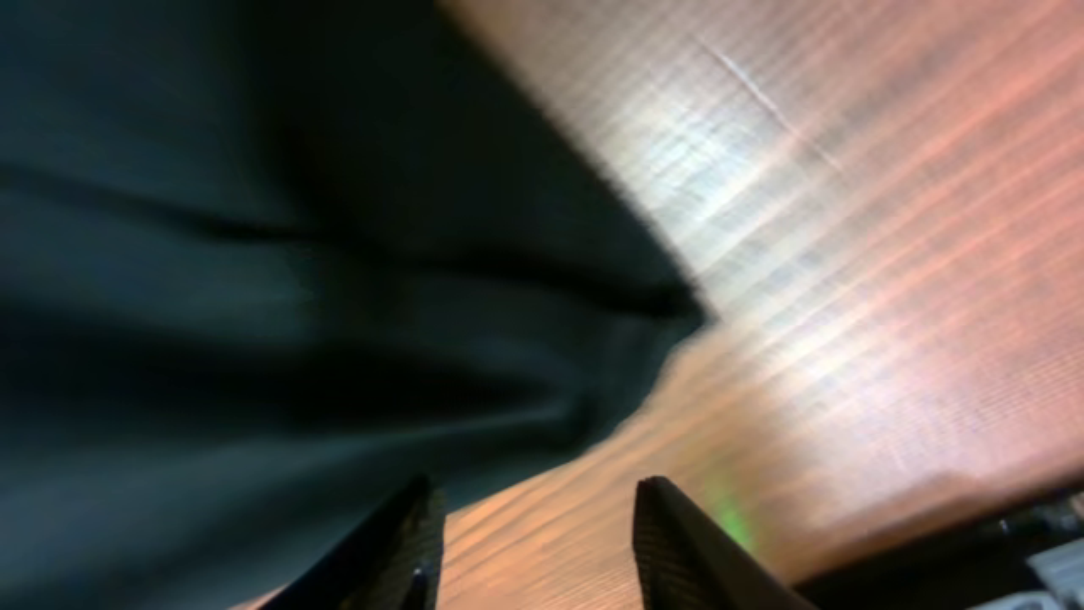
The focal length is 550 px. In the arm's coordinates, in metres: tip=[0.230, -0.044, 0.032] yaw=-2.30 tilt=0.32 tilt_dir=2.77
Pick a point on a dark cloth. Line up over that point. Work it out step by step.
Dark cloth: pixel (341, 293)
Going straight down, the gripper lands at: (518, 350)
Gap right in the image ≈ -0.034 m
Gap up in the image ≈ 0.019 m
Image right, in the arm's axes = (cos(yaw), sin(yaw)) = (cos(-2.30), sin(-2.30)) = (-0.666, -0.746)
Image up, in the arm's axes = (-sin(yaw), cos(yaw)) = (0.746, -0.666)
Move = gap right × image right + gap up × image up = -0.034 × (-0.666, -0.746) + 0.019 × (0.746, -0.666) = (0.037, 0.013) m
New position = tip + move = (0.230, -0.044) + (0.037, 0.013) = (0.267, -0.031) m
Distance to move = √(0.037² + 0.013²) = 0.039 m
Lined up before the move (within 0.02 m)? 0.039 ≥ 0.02, so no
